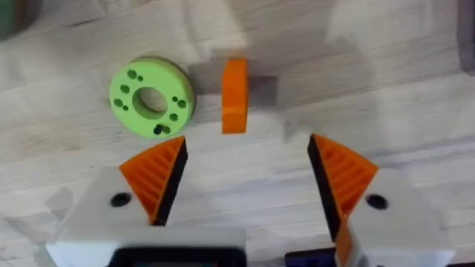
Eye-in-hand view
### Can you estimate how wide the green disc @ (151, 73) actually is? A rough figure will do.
about 0.08m

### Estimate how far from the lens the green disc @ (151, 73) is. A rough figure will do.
about 0.28m

